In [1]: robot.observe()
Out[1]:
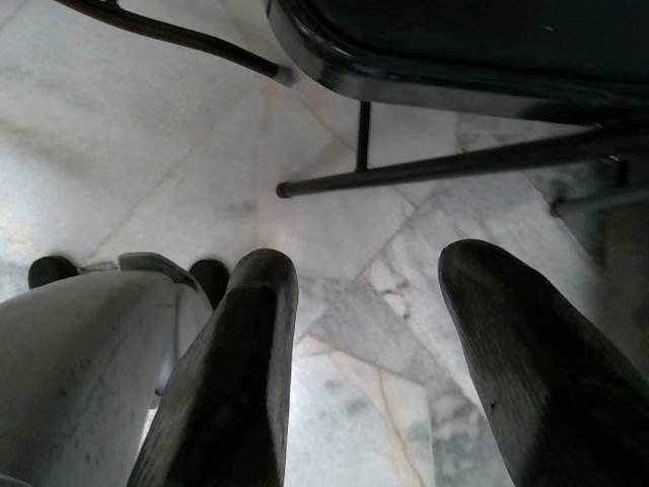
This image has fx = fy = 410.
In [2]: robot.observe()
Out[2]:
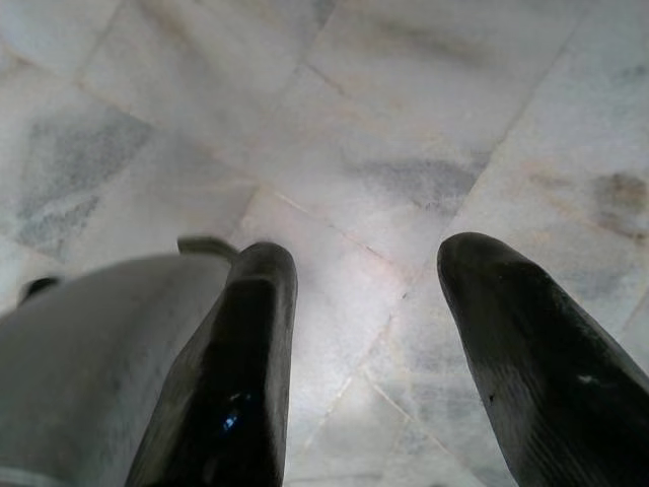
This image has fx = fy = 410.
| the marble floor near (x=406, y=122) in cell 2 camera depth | 0.607 metres |
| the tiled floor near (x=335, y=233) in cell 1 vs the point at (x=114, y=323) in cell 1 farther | the tiled floor near (x=335, y=233) in cell 1 |
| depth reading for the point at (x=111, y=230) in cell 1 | 0.608 metres |
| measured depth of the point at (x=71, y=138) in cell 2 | 0.603 metres |
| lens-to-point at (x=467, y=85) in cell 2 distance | 0.608 metres |
